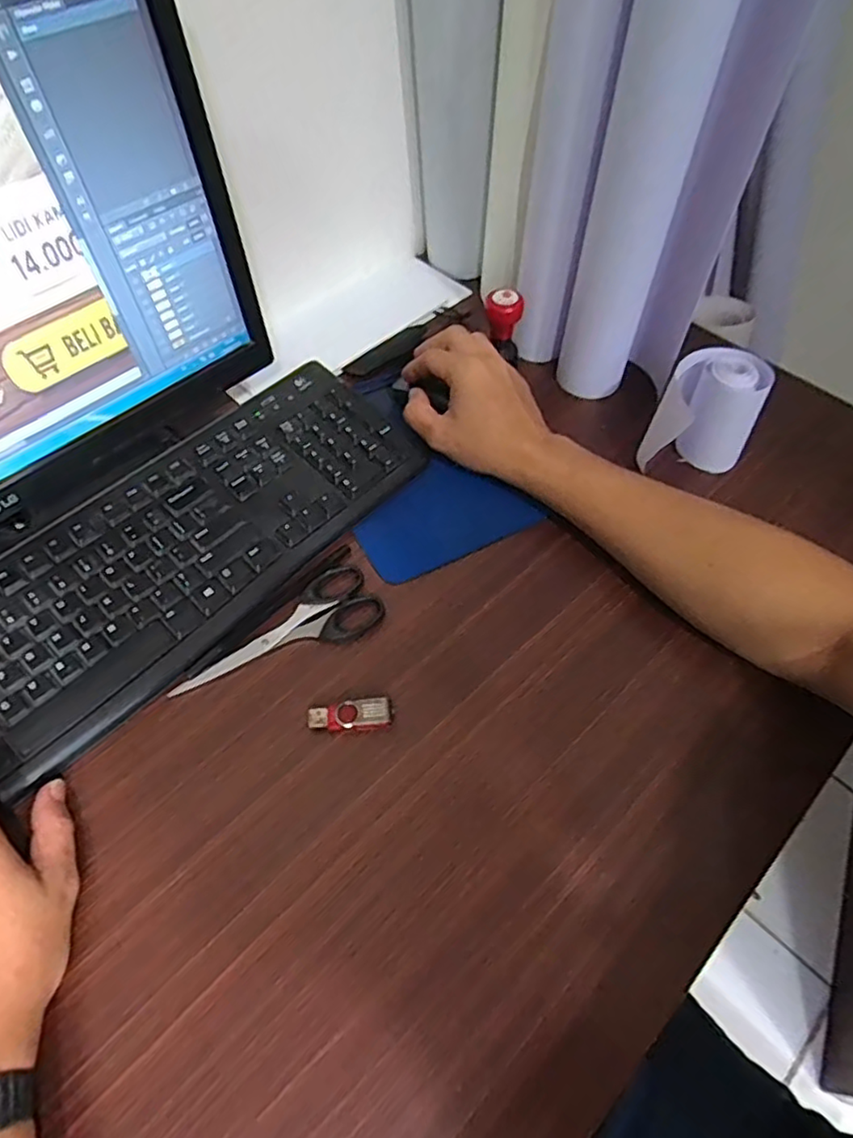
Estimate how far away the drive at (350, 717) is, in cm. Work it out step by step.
Edges: (306, 721), (392, 712)
Real size across the view ≈ 5.6 cm
Size in the image = √((392 − 306)² + (721 − 712)²) = 86 px
Focal length ≈ 640 px
Distance = focal length × real size ÷ size in the image = 640 × 5.6 ÷ 86 = 41.7 cm
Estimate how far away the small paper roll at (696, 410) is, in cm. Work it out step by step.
Edges: (639, 468), (770, 366)
Real size across the view ≈ 13.5 cm
Size in the image = √((770 − 639)² + (468 − 366)²) = 166 px
Distance = focal length × real size ÷ size in the image = 640 × 13.5 ÷ 166 = 52.0 cm
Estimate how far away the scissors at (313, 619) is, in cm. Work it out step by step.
Edges: (169, 697), (358, 568)
Real size across the view ≈ 16.1 cm
Size in the image = √((358 − 169)² + (697 − 568)²) = 229 px
Distance = focal length × real size ÷ size in the image = 640 × 16.1 ÷ 229 = 45.0 cm
